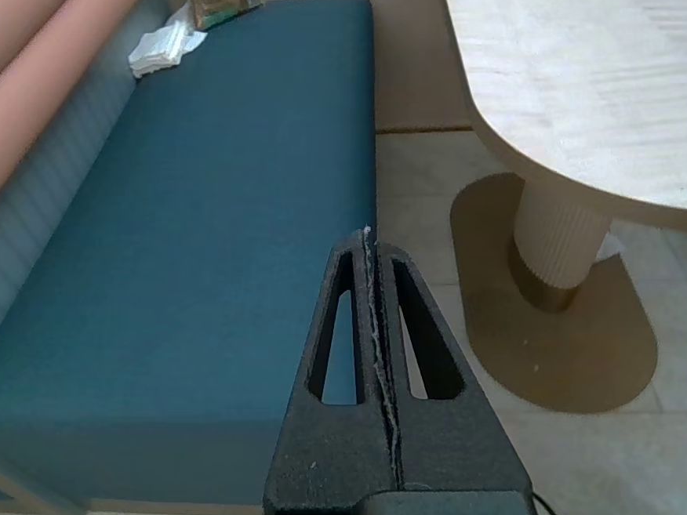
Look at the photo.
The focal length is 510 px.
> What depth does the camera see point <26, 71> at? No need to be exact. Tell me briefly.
About 27 inches from the camera.
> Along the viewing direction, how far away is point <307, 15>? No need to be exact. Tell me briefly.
The depth is 49 inches.
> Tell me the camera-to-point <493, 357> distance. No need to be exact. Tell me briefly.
43 inches from the camera.
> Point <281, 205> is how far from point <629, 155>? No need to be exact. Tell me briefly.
It's about 20 inches.
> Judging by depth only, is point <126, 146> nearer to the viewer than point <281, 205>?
No
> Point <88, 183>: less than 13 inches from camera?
No
